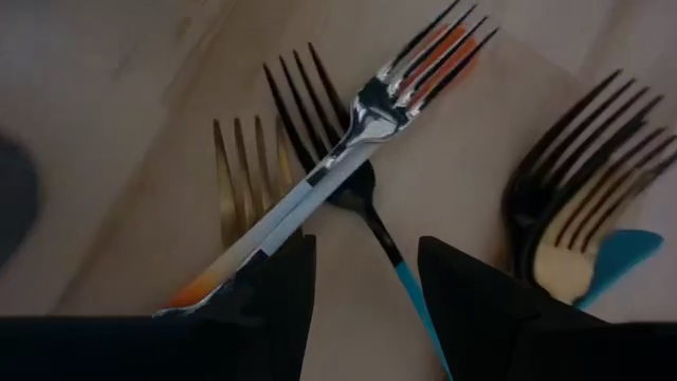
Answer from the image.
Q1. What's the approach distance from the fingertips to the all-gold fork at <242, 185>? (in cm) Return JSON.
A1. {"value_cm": 1.2}

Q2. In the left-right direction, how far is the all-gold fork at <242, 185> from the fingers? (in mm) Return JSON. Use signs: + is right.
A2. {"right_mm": -43}

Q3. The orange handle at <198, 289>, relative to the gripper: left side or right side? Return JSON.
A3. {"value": "left"}

